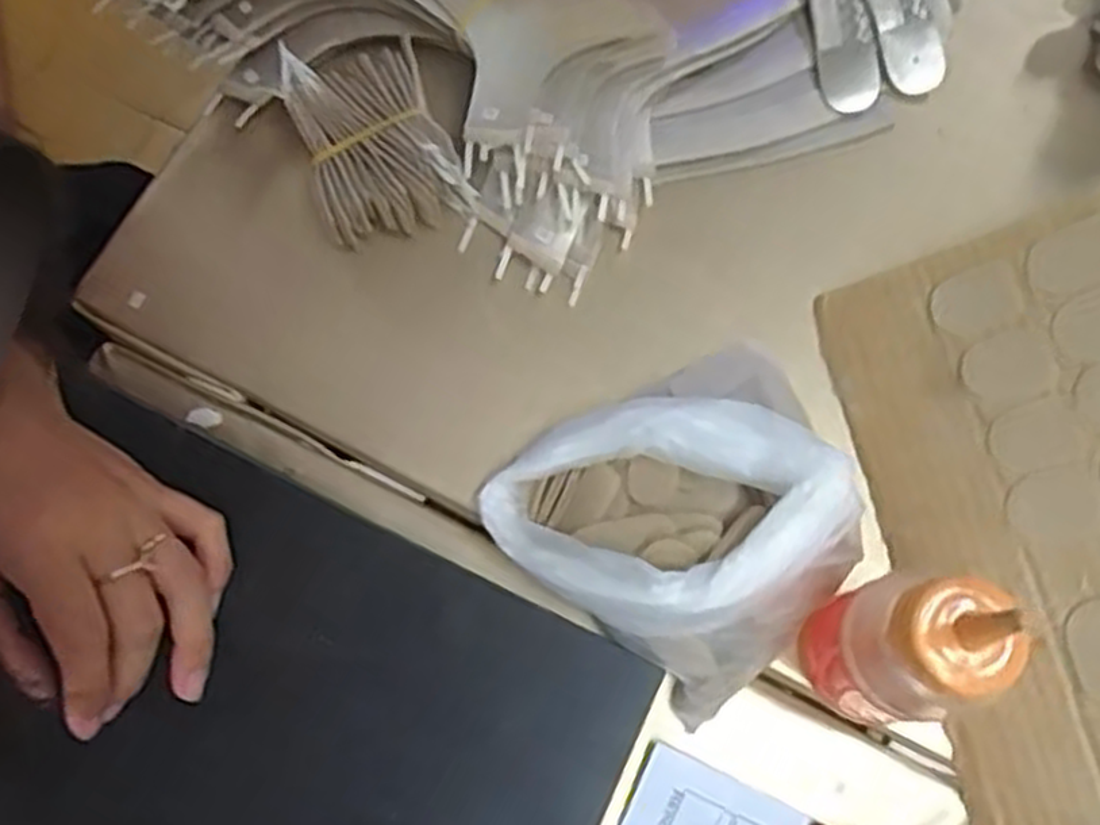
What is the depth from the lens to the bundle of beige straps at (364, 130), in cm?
45.1
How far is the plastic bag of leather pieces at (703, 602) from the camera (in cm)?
38.5
